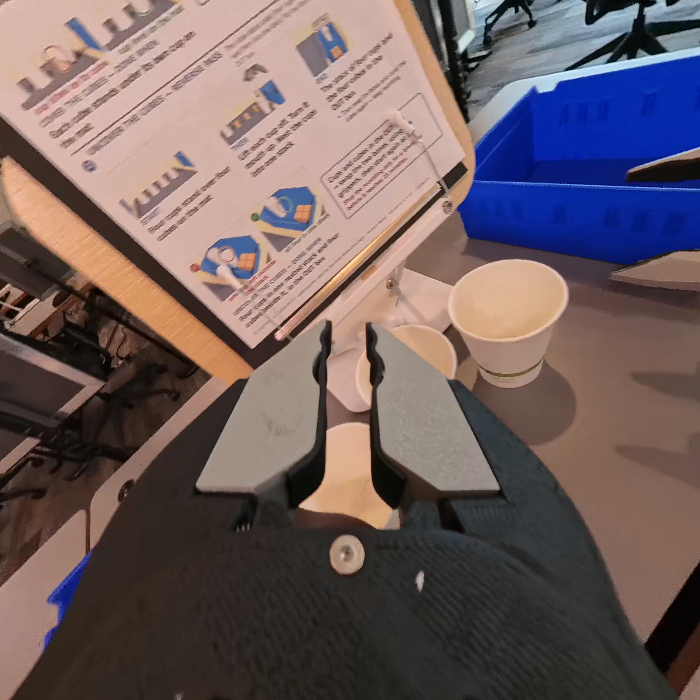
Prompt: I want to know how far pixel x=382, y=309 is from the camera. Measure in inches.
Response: Roughly 17.6 in from the viewpoint.

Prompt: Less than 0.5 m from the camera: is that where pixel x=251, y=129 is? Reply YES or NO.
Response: YES

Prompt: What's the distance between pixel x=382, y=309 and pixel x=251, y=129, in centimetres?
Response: Estimated: 27.6 cm.

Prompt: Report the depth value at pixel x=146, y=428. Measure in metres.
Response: Its depth is about 1.862 m.

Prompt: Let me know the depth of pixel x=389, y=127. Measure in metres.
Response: 0.262 m, roughly.

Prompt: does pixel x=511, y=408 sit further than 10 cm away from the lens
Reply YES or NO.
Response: YES

